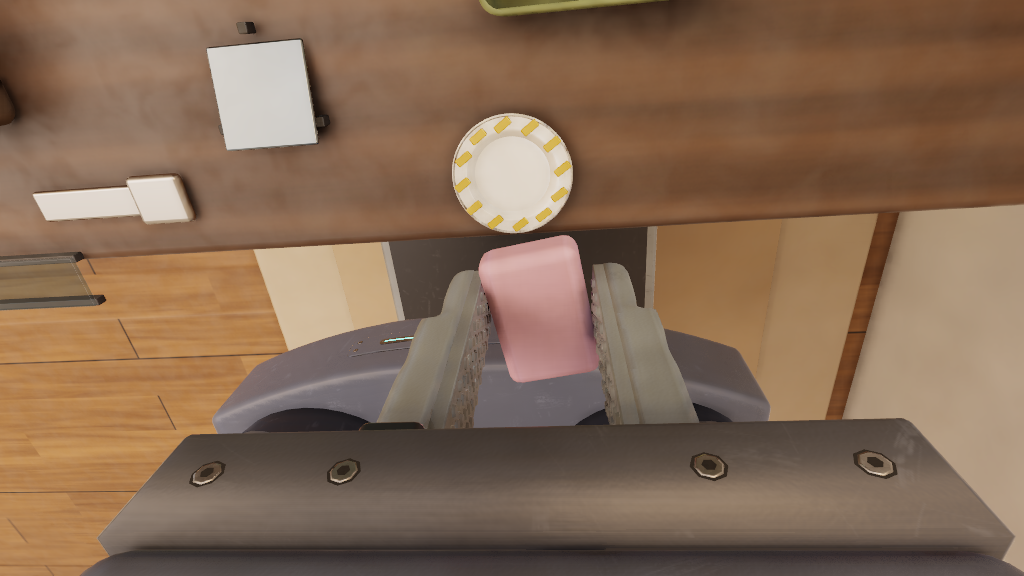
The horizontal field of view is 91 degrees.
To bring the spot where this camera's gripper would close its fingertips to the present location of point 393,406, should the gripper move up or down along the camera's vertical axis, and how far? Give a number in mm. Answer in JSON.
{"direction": "down", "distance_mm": 22}

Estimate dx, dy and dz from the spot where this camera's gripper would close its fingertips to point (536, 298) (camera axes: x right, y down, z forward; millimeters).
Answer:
(-2, 1, -15)

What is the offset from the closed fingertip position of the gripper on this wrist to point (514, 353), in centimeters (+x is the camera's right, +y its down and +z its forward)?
(-0.8, 1.9, -0.6)

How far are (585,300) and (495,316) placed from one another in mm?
27

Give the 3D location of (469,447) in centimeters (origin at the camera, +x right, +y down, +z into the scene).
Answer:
(-0.6, 2.3, 7.4)

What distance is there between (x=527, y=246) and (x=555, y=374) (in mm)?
43

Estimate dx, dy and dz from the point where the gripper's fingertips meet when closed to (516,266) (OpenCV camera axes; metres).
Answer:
(-0.008, -0.008, -0.019)

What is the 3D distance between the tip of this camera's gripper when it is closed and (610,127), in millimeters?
183

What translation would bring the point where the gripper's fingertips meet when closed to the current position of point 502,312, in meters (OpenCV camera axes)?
(-0.012, 0.005, -0.012)

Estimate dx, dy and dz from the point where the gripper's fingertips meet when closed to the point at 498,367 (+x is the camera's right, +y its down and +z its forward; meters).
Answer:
(-0.019, 0.059, 0.220)

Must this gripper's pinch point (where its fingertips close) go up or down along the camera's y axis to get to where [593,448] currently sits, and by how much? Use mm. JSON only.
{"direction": "down", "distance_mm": 21}

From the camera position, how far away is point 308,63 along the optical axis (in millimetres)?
302

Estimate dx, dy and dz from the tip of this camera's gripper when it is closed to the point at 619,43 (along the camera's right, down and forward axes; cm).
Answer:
(5.2, -14.1, 12.3)

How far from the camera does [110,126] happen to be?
0.327m

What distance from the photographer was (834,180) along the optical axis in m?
0.314

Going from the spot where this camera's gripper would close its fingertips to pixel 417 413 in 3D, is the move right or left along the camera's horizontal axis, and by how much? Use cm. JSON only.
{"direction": "left", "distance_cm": 2.8}

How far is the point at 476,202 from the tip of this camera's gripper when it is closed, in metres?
0.174

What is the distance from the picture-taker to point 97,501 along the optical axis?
1.693 metres

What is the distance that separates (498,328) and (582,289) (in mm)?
29

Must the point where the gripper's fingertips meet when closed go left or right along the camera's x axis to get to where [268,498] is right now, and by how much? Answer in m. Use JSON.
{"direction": "left", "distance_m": 0.042}
